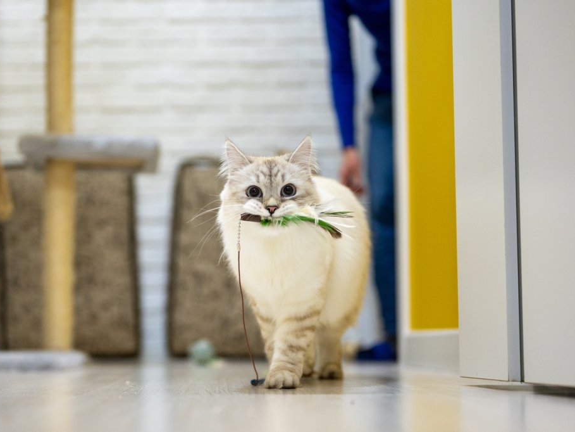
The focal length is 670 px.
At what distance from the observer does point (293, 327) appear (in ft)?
4.70

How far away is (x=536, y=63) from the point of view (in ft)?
4.03

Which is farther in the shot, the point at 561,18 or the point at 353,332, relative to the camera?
the point at 353,332

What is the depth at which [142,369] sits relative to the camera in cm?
217

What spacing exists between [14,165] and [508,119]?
2556mm

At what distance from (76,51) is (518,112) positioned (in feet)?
8.56

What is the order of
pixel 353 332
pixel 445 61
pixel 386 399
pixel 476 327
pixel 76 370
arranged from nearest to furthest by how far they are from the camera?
pixel 386 399, pixel 476 327, pixel 445 61, pixel 76 370, pixel 353 332

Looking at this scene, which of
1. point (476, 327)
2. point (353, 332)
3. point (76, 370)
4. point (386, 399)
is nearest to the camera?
point (386, 399)

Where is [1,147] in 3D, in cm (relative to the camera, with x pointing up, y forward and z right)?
(33, 330, -141)

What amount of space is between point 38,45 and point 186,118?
0.82m

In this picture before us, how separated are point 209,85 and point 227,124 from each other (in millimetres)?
217

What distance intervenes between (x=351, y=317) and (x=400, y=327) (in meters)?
1.03

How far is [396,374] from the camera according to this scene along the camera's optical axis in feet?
6.41

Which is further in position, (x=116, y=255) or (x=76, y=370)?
(x=116, y=255)

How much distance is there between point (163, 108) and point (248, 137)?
0.45m

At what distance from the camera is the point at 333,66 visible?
285cm

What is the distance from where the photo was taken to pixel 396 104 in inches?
106

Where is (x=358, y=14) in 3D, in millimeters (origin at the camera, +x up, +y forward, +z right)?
(864, 2894, 305)

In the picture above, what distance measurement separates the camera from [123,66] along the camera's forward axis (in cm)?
334

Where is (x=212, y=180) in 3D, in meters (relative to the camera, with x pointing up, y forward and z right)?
(0.17, 3.14, -0.35)

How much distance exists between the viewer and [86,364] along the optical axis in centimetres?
263

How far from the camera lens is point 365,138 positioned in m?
3.25

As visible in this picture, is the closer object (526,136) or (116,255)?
(526,136)
